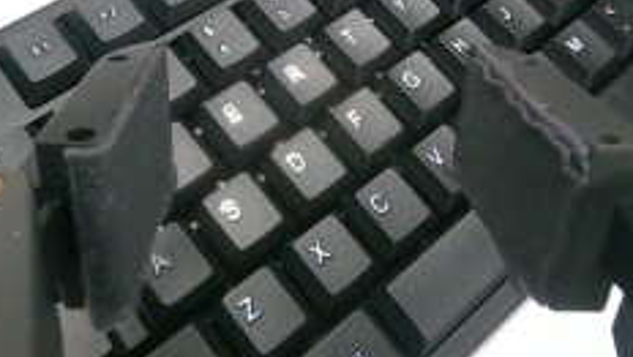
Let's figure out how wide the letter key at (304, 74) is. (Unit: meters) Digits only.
0.015
